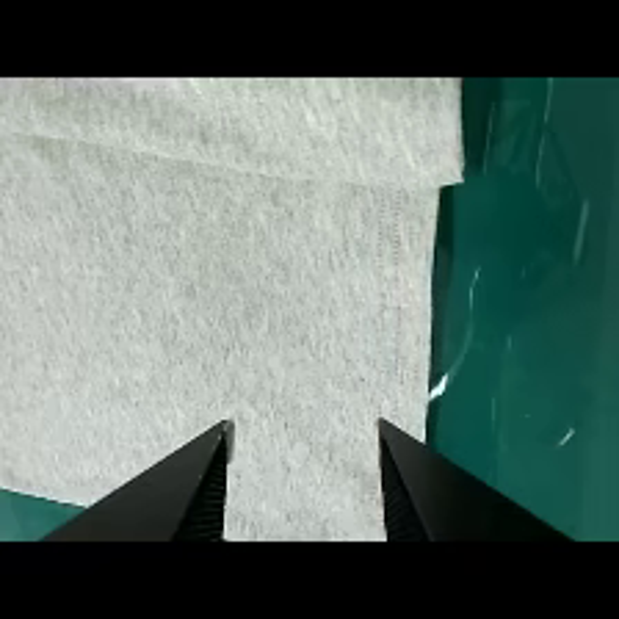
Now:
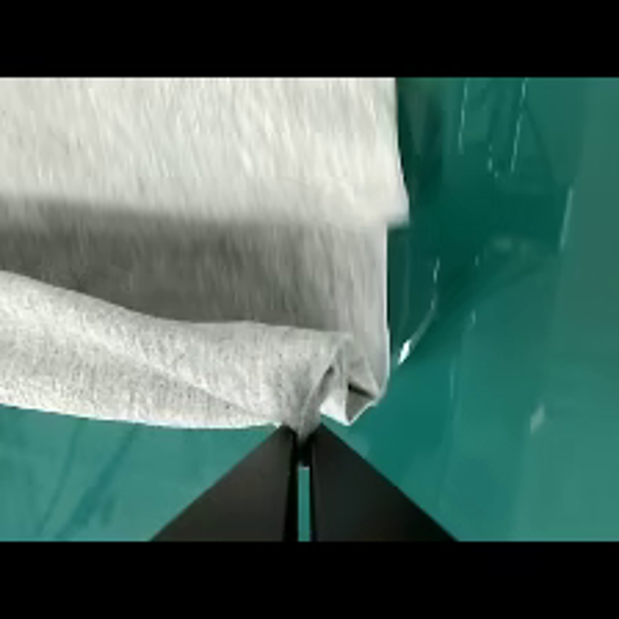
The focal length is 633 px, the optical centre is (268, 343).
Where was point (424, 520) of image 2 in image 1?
on the gripper
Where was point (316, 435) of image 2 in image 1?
on the gripper
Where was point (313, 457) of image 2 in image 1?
on the gripper
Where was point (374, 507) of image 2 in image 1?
on the gripper
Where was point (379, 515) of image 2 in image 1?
on the gripper
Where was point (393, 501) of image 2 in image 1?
on the gripper
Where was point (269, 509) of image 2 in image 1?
on the gripper
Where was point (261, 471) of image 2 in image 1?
on the gripper
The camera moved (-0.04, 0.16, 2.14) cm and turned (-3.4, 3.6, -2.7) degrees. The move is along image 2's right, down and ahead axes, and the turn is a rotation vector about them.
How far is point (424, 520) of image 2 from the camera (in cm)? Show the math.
In image 1: it moves with the camera, so can't triangulate
Estimated depth ≈ 11.2 cm
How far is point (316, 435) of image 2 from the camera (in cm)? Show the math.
In image 1: it moves with the camera, so can't triangulate
Estimated depth ≈ 15.7 cm
